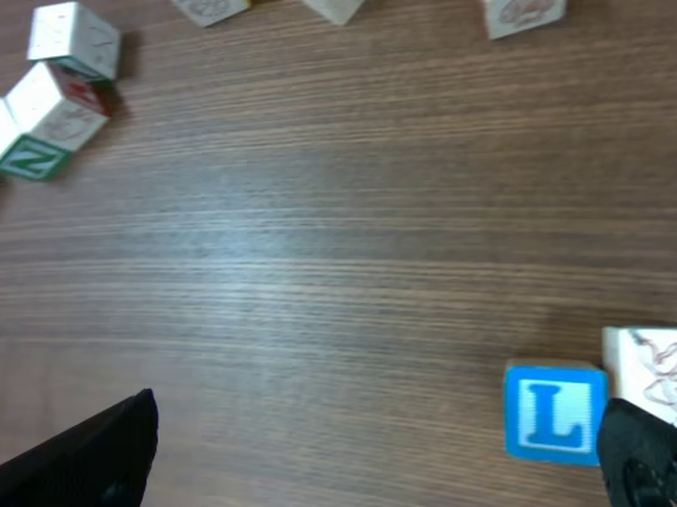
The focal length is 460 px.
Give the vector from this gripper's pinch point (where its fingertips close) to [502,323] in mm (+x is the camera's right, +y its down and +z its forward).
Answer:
(58, -6, 85)

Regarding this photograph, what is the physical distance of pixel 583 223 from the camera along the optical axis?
0.566ft

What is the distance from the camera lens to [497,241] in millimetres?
184

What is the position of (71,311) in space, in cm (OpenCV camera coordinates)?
(-14.7, 3.2, 26.6)

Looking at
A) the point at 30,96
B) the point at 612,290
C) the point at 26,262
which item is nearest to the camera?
the point at 612,290

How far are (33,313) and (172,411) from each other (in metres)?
0.11

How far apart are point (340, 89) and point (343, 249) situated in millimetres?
78

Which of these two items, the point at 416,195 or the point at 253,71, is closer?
the point at 416,195

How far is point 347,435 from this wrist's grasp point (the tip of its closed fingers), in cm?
11.3

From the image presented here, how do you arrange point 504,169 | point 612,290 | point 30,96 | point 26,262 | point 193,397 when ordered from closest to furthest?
point 612,290
point 504,169
point 193,397
point 30,96
point 26,262

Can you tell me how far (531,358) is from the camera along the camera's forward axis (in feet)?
0.57

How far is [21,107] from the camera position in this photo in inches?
10.03

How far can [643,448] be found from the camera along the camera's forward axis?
0.245 ft

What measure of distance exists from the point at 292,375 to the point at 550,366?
113 mm

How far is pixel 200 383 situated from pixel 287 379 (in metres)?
0.05

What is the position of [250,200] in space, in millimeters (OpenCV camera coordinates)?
(-43, -26, 231)

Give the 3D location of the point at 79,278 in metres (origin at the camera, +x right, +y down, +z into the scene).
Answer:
(-0.143, 0.014, 0.266)

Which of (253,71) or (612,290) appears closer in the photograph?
(612,290)

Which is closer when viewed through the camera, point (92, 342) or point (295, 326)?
point (295, 326)

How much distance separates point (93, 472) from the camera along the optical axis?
0.08m

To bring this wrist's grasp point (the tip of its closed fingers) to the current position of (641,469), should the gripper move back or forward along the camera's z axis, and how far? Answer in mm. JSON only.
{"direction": "back", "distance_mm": 19}

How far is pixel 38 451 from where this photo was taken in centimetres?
7.3

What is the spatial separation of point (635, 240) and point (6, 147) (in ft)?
1.01

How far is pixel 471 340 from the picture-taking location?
0.602 ft

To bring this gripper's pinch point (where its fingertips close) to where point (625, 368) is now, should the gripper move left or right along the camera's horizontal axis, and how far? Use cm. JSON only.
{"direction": "right", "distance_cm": 8.2}

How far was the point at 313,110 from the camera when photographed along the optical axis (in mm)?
224

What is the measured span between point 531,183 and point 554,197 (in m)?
0.01
